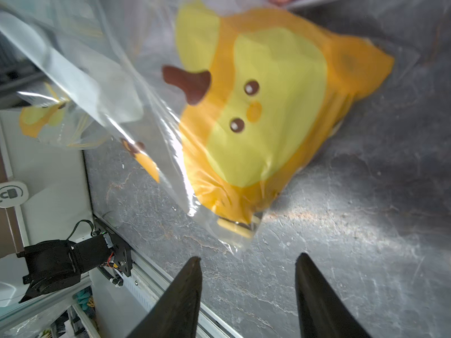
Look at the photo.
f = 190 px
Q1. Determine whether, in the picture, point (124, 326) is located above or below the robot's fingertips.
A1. below

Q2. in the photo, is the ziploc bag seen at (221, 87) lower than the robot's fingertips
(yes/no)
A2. no

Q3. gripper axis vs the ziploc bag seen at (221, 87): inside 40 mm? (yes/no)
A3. no

